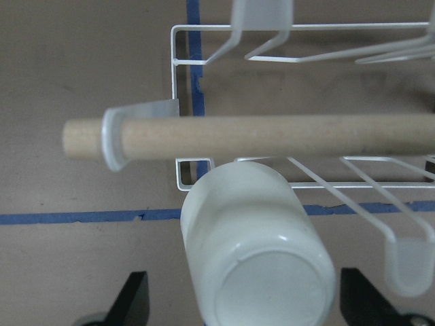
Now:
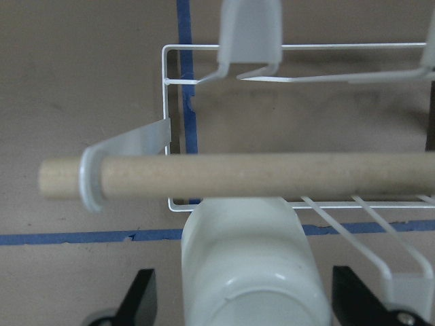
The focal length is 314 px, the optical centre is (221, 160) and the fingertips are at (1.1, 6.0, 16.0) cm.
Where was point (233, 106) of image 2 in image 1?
[241, 87]
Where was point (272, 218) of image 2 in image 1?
[274, 188]
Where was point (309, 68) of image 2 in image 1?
[317, 49]
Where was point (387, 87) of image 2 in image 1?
[393, 67]
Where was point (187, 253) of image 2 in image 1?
[192, 225]
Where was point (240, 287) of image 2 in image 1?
[251, 248]
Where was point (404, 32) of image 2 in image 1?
[409, 13]
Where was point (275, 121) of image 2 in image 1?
[282, 102]
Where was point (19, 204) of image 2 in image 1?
[32, 184]
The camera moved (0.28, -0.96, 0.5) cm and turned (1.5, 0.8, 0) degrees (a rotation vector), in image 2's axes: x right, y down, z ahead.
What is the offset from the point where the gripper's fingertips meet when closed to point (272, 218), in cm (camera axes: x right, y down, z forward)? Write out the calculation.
Same point in image 1: (274, 188)
Lens distortion: small
Without the rotation = (274, 188) rotated by (-1.5, -0.8, 0) degrees = (270, 196)
Shift in y = 196 − 218 = -22 px
Pixels from centre = 196 − 160 = 36 px
Depth = (focal length × move down − pixels from centre × move ahead) ÷ shift = (314 × (-0.96) − 36 × 0.5) ÷ (-22) = (-301.44 − 18) ÷ (-22) = -319.44 ÷ (-22) = 14.5 cm
Right of the camera = (x − centre x) × depth ÷ focal length = (272 − 221) × 14.5 ÷ 314 = 2.4 cm
Down from the camera = (y − centre y) × depth ÷ focal length = (218 − 160) × 14.5 ÷ 314 = 2.7 cm
From the fingertips = (right, down, depth) − fingertips = (2.4, 2.7, 14.5) − (1.1, 6.0, 16.0) = (1.3, -3.3, -1.5) cm
Between the fingers? no
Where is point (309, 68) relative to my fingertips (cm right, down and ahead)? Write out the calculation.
Same point in image 1: (317, 49)
Lens distortion: small
Without the rotation = (317, 49) rotated by (-1.5, -0.8, 0) degrees = (311, 59)
Shift in y = 59 − 68 = -9 px, too small to triangulate
Estimated depth ≈ 25.4 cm
Right of the camera = (x − centre x) × depth ÷ focal length = (309 − 221) × 25.4 ÷ 314 = 7.1 cm
Down from the camera = (y − centre y) × depth ÷ focal length = (68 − 160) × 25.4 ÷ 314 = -7.4 cm
From the fingertips = (right, down, depth) − fingertips = (7.1, -7.4, 25.4) − (1.1, 6.0, 16.0) = (6.0, -13.4, 9.4) cm
Between the fingers? no
